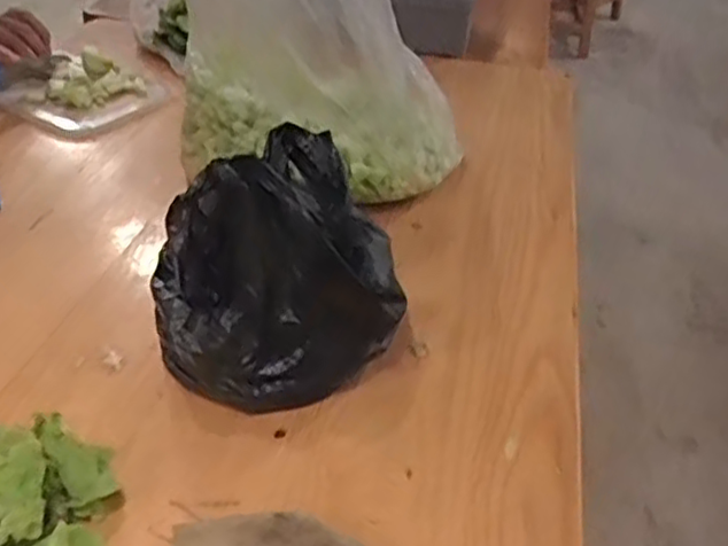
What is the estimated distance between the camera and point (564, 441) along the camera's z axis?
1.380 ft

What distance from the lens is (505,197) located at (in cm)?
65.0

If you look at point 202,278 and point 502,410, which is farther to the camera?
point 502,410

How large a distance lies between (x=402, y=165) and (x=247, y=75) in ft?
0.441

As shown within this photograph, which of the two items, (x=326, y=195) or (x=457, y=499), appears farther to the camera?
(x=326, y=195)

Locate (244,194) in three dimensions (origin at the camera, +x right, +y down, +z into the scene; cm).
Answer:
(-6.0, -3.9, 38.8)

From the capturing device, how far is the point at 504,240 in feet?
1.896

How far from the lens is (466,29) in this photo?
2.985 feet

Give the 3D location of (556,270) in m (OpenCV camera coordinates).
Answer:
(0.133, -0.002, 0.536)

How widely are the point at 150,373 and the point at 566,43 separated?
247.4 cm

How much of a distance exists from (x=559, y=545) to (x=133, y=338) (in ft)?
0.897

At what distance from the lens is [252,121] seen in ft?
1.898

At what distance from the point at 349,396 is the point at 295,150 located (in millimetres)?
149

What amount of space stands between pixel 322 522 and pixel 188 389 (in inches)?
5.10

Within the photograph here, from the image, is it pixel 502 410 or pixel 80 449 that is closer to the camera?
pixel 80 449

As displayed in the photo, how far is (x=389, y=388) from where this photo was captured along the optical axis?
45.2 cm

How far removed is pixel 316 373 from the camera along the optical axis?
16.77 inches

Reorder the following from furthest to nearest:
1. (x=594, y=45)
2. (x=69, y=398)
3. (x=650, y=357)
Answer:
(x=594, y=45) → (x=650, y=357) → (x=69, y=398)

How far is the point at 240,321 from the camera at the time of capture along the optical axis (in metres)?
0.408

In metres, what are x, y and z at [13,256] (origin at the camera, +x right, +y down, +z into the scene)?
(-0.244, -0.012, 0.539)

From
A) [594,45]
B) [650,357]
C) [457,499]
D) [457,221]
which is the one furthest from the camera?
[594,45]

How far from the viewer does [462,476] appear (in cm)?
40.2

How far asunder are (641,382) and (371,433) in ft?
4.455
